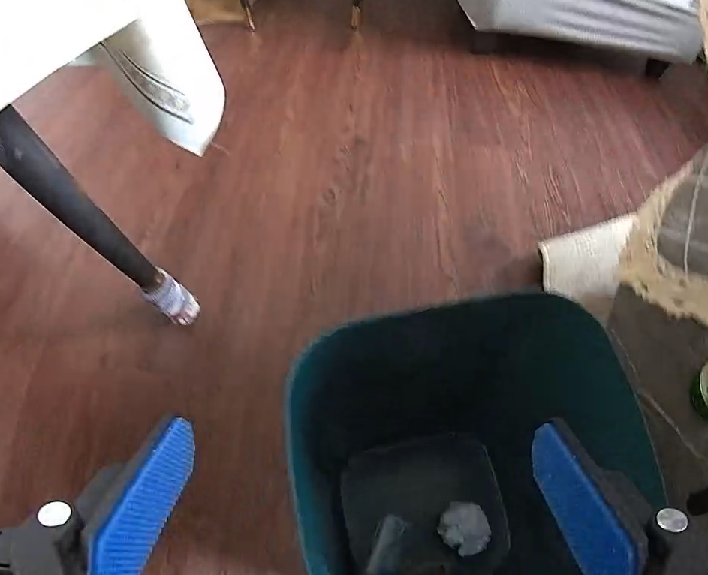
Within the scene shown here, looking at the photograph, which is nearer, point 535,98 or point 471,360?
point 471,360

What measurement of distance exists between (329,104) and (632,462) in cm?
84.5

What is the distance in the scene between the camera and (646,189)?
2.535ft

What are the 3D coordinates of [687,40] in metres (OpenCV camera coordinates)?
(0.872, -0.656, 0.845)

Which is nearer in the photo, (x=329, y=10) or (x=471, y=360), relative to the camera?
(x=471, y=360)

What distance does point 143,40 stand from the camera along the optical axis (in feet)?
0.939

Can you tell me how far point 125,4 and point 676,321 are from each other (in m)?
0.623

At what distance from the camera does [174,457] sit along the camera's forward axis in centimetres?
10.0

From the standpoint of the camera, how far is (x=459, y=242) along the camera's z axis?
27.35 inches

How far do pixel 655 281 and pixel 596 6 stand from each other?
2.962 feet

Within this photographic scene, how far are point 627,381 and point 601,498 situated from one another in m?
0.234

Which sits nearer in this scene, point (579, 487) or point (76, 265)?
point (579, 487)

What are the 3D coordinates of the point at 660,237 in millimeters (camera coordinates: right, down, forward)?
(210, -35, 265)

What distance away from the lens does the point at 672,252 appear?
0.255 metres

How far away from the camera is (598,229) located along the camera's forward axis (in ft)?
2.093

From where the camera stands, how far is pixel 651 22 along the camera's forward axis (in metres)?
0.820

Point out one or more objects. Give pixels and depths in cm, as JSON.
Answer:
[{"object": "bin", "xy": [469, 368], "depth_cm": 38.5}]

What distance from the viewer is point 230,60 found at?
102.7 cm
